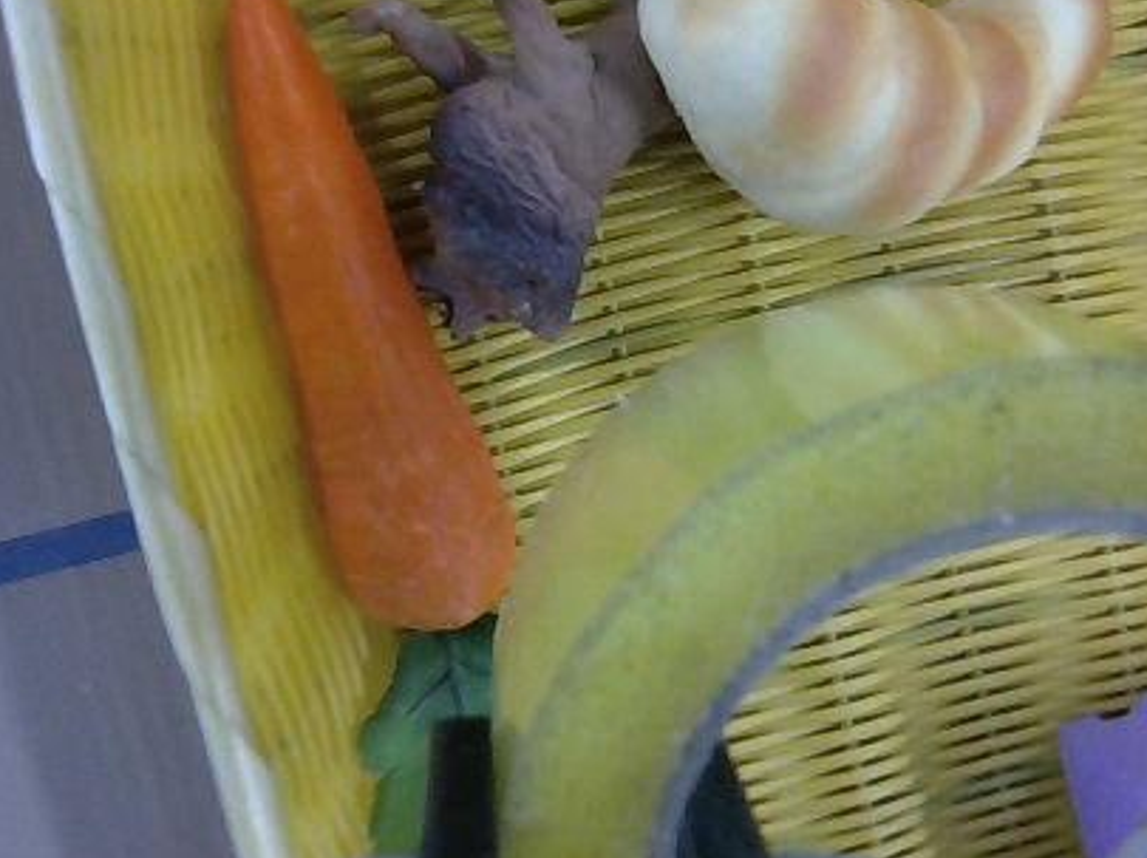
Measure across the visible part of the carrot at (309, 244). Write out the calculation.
True size ≈ 12.9 cm
Opposite edges: (227, 28), (455, 623)
Size in the image = sqrt((455 - 227)^2 + (623 - 28)^2) = 637 px
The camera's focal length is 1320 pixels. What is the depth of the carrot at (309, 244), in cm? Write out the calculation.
Depth = focal length * true size / size in the image = 1320 * 12.9 / 637 = 26.7 cm
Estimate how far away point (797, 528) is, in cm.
12.5
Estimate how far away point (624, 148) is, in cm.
27.3
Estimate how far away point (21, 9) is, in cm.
22.6
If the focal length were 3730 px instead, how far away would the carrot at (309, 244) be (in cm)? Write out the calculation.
Depth = focal length * true size / size in the image = 3730 * 12.9 / 637 = 75.5 cm
